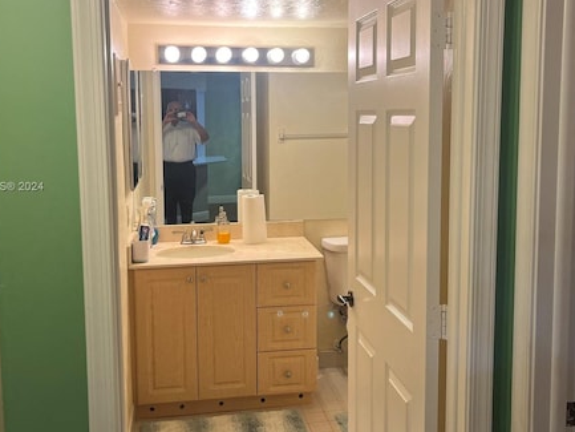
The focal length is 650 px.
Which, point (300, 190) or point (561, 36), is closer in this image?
point (561, 36)

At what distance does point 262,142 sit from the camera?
3.93 m

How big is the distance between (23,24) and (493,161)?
108 centimetres

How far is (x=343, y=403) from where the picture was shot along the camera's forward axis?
3733 millimetres

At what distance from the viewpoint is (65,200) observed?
1410mm

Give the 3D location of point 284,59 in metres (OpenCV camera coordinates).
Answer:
(-0.02, -0.95, 3.91)

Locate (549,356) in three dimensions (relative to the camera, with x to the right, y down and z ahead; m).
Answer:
(0.60, 0.32, 1.51)

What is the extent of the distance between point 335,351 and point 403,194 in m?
2.62

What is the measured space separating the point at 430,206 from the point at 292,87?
8.04ft

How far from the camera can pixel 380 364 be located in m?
2.10

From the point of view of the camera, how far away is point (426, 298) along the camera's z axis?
1.68 m

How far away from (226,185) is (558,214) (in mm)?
2662

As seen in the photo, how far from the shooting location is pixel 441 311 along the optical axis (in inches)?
66.3

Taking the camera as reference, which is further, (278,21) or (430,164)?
(278,21)

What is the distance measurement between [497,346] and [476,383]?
0.10 metres

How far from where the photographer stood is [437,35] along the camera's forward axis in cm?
157

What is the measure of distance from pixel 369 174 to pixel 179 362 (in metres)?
1.88

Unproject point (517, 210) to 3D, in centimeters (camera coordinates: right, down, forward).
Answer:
(54, -1, 153)

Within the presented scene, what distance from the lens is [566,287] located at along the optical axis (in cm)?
148

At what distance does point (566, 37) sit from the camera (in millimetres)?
1386
